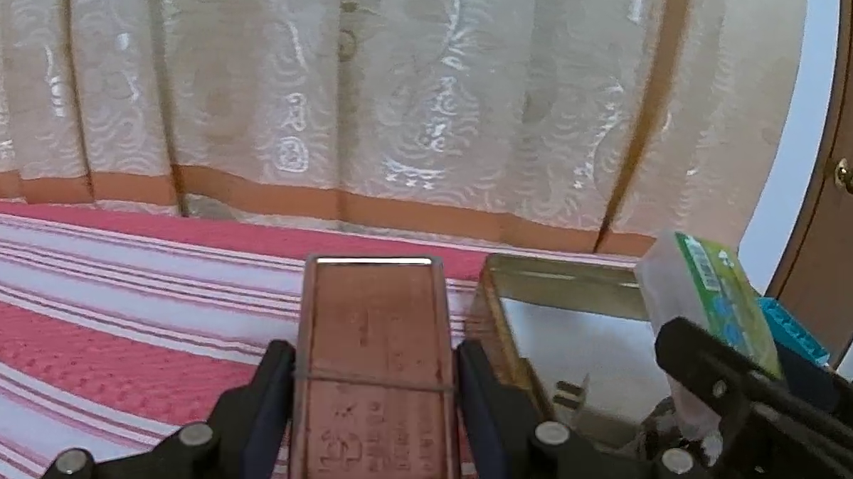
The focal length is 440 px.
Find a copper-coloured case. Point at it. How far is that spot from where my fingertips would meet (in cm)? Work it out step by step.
Where the fingertips would meet: at (373, 355), depth: about 13.1 cm
Copper-coloured case: at (373, 381), depth: about 10.8 cm
Forward = object depth - fingertip depth = 10.8 - 13.1 = -2.3 cm
Right of the fingertips: about 0.0 cm
Down from the fingertips: about 0.1 cm
Total distance = sqrt(forward^2 + right^2 + down^2) = sqrt((-2.3)^2 + 0.0^2 + 0.1^2) = 2.3 cm
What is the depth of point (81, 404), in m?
0.179
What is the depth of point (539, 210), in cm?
40.5
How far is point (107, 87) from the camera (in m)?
0.302
